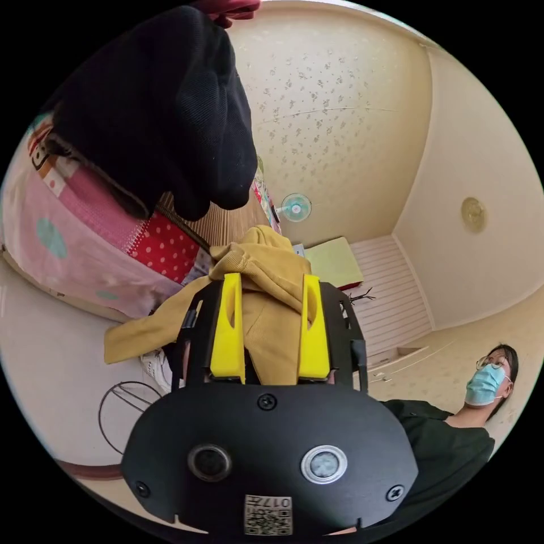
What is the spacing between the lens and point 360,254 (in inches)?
145.29

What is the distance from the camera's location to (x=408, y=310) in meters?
2.89

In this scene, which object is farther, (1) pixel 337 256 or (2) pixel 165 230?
(1) pixel 337 256

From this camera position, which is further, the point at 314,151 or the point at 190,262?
the point at 314,151

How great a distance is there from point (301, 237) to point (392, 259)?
242.6cm

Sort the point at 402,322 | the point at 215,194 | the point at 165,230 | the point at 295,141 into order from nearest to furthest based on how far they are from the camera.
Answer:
the point at 215,194 → the point at 165,230 → the point at 295,141 → the point at 402,322

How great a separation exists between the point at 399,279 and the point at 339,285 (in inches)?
68.45

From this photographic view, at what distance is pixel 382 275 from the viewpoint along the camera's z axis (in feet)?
11.01

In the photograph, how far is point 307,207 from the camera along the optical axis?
222.3cm

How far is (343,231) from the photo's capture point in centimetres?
341.8

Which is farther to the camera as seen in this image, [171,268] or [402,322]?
[402,322]

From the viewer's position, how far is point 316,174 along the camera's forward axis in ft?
6.87

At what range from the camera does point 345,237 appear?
3609 mm

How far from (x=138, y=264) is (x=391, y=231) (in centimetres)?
491.9

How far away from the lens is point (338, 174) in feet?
6.91

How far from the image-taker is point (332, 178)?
2170 mm

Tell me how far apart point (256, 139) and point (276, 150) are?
305 millimetres

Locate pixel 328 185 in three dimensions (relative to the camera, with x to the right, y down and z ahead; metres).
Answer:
(0.883, -1.524, 2.284)

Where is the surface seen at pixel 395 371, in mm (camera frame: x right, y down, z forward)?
(1539, 1194, 1475)

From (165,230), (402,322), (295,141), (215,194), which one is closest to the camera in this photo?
(215,194)

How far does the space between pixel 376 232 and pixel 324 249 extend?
5.065ft

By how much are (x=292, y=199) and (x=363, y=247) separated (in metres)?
2.57

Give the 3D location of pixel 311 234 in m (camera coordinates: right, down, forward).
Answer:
(0.813, -0.950, 3.408)
